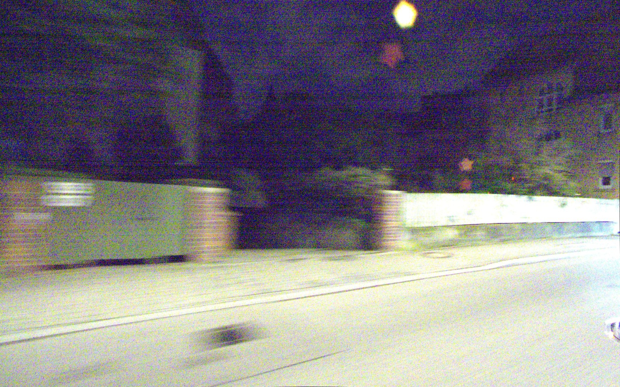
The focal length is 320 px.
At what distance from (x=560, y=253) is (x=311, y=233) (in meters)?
8.05

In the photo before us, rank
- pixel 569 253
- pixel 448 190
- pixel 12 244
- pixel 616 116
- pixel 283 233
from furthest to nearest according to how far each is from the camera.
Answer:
1. pixel 616 116
2. pixel 283 233
3. pixel 448 190
4. pixel 569 253
5. pixel 12 244

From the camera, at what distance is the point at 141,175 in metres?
14.2

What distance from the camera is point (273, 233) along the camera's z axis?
1709 centimetres

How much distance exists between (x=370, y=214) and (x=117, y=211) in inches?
256

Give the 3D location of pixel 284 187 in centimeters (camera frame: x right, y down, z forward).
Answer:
(-134, -38, 1555)

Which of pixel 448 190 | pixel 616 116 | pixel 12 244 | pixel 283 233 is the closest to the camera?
pixel 12 244

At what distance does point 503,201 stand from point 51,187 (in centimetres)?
1245

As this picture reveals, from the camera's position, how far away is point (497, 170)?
1125cm

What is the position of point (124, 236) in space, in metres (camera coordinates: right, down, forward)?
(-3.56, 0.74, 6.03)

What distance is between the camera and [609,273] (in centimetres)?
663

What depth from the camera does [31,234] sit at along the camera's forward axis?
5.31 m

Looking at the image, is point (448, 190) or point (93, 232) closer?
point (93, 232)

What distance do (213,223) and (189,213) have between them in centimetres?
54

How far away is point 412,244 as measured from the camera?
891 centimetres

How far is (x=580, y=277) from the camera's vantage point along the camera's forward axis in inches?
251

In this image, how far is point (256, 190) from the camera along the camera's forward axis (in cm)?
1786

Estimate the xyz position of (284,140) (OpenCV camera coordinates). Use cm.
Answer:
(-140, -269, 1613)

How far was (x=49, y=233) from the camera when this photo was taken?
5.58 meters

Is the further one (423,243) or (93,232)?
(423,243)

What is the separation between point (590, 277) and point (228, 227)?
763cm

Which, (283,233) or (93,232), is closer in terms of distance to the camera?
(93,232)

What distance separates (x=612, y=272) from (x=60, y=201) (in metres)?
11.1
